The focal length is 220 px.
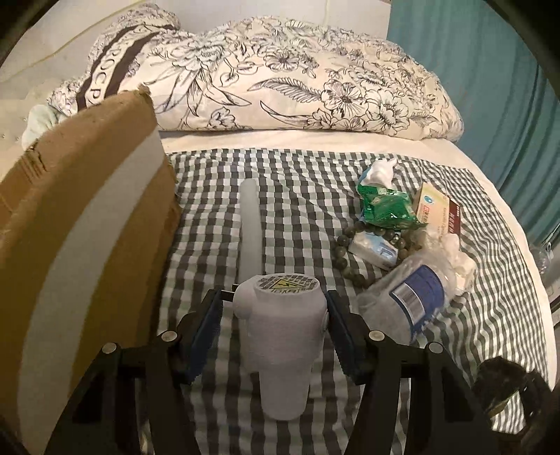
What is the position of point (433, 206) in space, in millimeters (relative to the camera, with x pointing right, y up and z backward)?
(209, 44, -220)

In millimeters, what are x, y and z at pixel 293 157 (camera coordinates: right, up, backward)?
(35, 128, -318)

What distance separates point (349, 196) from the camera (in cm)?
25.9

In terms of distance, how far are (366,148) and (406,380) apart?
1.235ft

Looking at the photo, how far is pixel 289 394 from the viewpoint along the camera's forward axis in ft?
0.298

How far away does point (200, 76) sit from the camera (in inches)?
11.20

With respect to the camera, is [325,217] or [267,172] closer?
[325,217]

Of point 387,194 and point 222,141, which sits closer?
point 387,194

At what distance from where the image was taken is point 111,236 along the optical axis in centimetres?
10.1

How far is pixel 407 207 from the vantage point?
0.191 meters

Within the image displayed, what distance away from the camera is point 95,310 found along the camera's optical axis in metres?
0.080

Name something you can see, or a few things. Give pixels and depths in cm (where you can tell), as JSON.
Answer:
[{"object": "floral pillow", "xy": [280, 77], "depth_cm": 30.8}, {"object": "teal curtain", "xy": [508, 88]}]

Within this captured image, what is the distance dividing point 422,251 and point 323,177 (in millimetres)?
174

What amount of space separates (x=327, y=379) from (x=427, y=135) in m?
0.586

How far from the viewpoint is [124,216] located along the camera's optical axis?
0.114 meters

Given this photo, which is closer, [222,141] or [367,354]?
[367,354]

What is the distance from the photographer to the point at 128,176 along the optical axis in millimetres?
117

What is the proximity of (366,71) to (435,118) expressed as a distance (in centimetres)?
22.6
